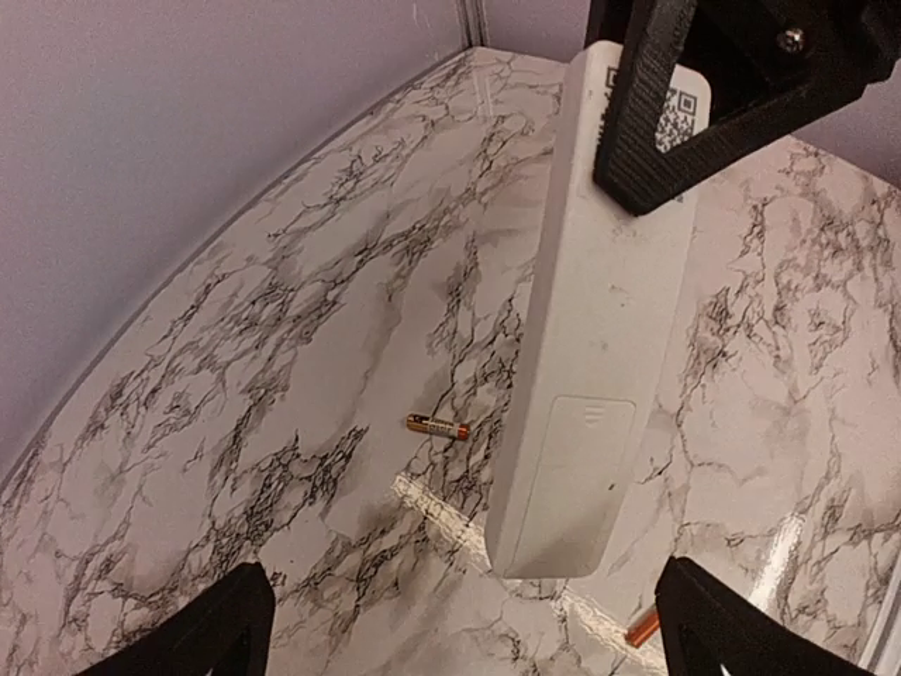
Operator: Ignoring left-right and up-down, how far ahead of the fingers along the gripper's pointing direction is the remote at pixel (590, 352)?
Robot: 38 millimeters or so.
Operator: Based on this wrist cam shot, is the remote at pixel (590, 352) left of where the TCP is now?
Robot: No.
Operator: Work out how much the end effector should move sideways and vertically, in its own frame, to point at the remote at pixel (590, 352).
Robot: The gripper should go 30 millimeters to the right and 40 millimeters up.
